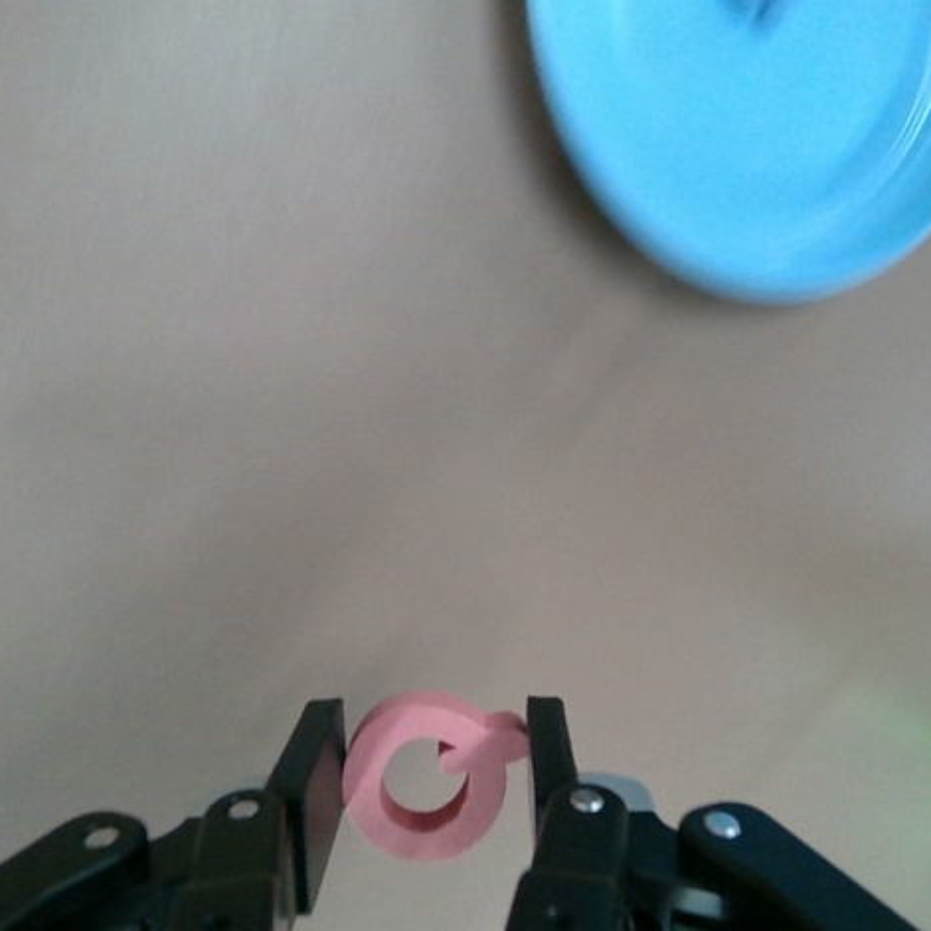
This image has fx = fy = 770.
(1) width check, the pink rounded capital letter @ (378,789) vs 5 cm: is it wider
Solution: no
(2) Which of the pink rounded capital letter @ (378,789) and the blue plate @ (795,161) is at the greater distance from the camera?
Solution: the blue plate
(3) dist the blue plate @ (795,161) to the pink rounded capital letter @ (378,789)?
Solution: 25.1 cm
